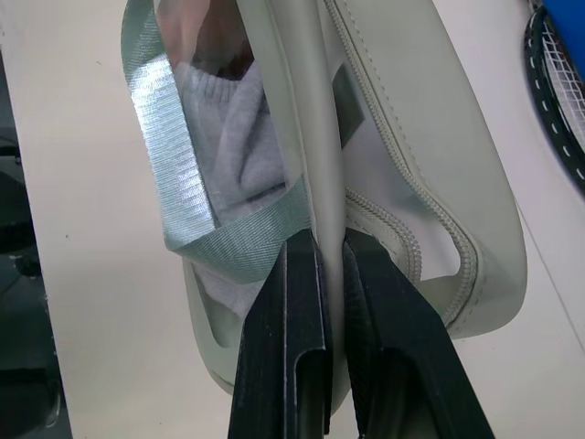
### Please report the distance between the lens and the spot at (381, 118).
0.094 metres

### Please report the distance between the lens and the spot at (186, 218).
0.141 metres

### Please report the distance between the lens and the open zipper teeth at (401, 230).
0.094 metres

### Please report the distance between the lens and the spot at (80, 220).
0.215 metres

